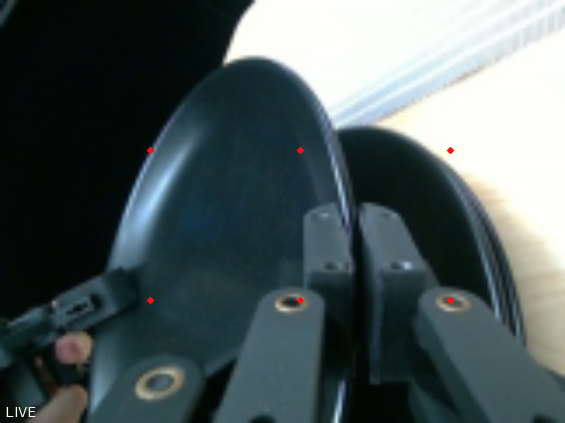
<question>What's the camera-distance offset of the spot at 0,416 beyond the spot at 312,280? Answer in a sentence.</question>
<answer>The spot at 0,416 sits deeper in the scene than the spot at 312,280, by 15.4 centimetres.</answer>
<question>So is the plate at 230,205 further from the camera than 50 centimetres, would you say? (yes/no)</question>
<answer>no</answer>
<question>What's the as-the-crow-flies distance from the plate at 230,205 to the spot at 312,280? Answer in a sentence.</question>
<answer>Measured in 3D, the distance from the plate at 230,205 to the spot at 312,280 is 13.2 centimetres.</answer>
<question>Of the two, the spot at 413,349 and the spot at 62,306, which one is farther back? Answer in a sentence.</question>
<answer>As for the spot at 413,349 and the spot at 62,306, the farther away is the spot at 62,306.</answer>
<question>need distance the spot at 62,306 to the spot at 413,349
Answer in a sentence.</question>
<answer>The 3D distance between the spot at 62,306 and the spot at 413,349 comes to 22.1 centimetres.</answer>
